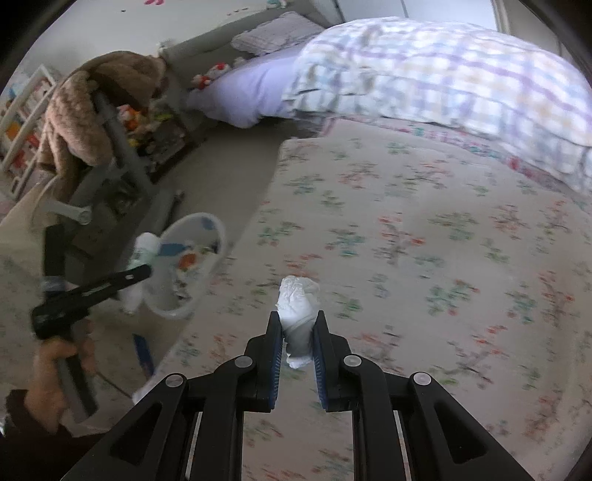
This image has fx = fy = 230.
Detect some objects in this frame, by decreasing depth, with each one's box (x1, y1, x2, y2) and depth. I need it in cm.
red stuffed toy: [191, 74, 212, 90], 90.9 cm
blue object: [133, 334, 155, 379], 59.1 cm
blue object: [158, 243, 186, 257], 39.0 cm
white trash bin: [143, 212, 227, 320], 38.8 cm
blue object: [201, 217, 215, 231], 37.1 cm

